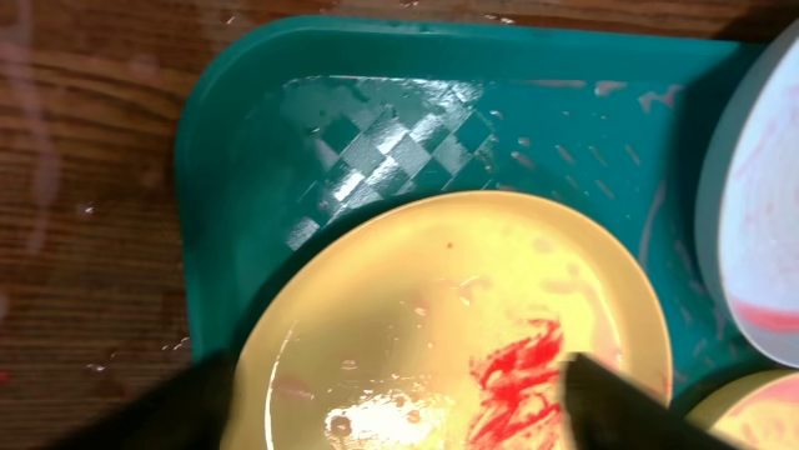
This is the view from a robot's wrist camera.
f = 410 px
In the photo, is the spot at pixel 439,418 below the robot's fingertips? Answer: Yes
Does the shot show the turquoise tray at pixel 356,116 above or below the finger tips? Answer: Above
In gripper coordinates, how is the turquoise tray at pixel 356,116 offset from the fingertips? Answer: 1.6 cm left, 4.2 cm up and 8.4 cm forward
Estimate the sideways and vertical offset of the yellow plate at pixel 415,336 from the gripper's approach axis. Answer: 0.6 cm right and 4.2 cm down
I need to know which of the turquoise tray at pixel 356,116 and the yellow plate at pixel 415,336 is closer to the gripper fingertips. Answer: The yellow plate
